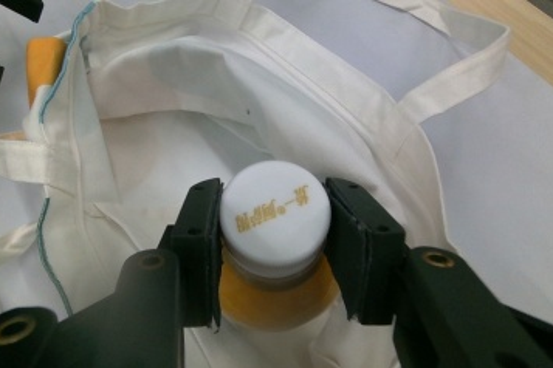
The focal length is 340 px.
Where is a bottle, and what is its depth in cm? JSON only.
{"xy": [278, 285], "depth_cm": 9.8}
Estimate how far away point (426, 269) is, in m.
0.07
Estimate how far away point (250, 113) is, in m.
0.21
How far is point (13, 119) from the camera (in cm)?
31.4
